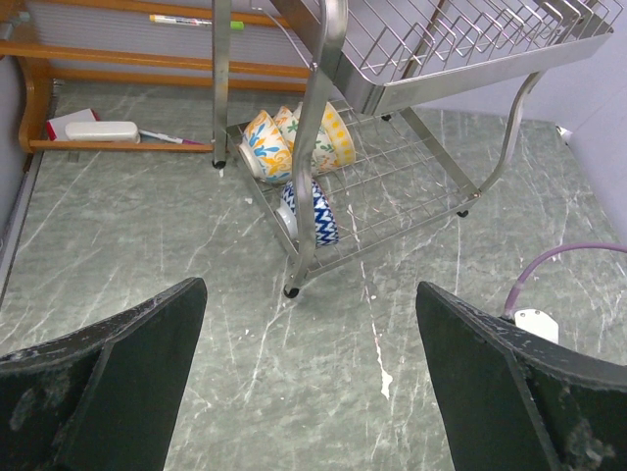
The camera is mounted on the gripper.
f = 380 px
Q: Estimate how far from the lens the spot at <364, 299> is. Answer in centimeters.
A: About 60.8 cm
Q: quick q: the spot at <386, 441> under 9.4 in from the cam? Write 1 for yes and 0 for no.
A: 0
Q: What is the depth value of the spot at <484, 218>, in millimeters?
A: About 753 mm
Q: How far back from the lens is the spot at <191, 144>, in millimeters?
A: About 663 mm
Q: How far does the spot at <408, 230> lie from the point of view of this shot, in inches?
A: About 24.9 in
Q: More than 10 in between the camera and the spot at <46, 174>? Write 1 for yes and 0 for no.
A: 1
